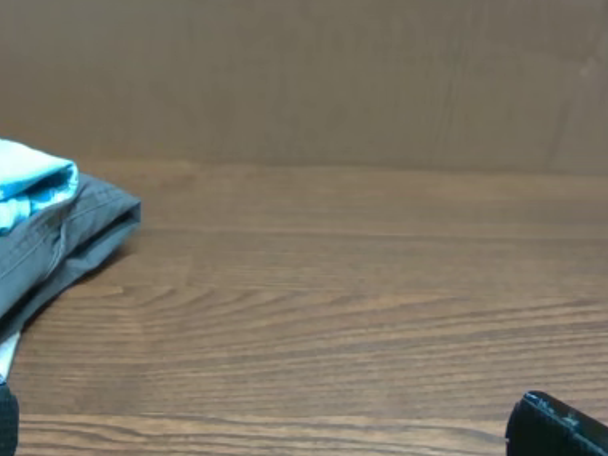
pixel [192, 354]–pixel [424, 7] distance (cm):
41.4
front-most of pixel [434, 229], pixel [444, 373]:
pixel [444, 373]
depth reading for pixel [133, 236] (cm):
45.6
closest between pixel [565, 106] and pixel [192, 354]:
pixel [192, 354]
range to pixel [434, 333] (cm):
37.6
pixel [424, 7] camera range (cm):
53.5
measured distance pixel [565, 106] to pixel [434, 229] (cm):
24.0
